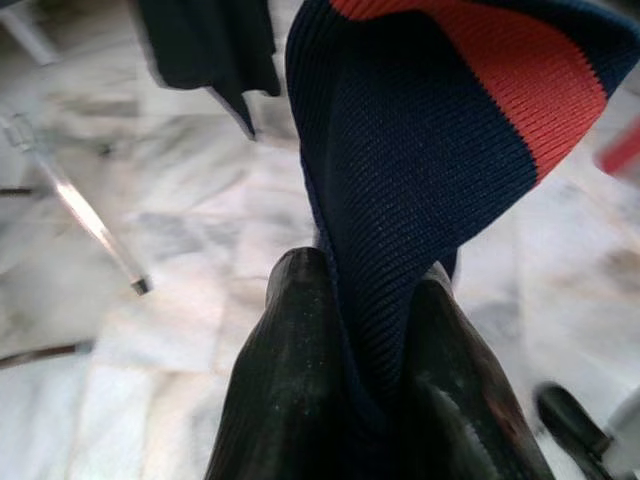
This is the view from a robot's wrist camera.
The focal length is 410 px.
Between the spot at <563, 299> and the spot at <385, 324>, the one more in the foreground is the spot at <385, 324>.
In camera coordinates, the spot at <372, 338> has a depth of 6.0 centimetres.
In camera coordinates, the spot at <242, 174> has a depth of 96.5 centimetres.
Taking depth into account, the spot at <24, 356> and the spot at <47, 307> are 15.3 centimetres apart.
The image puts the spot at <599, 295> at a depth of 78.9 centimetres.
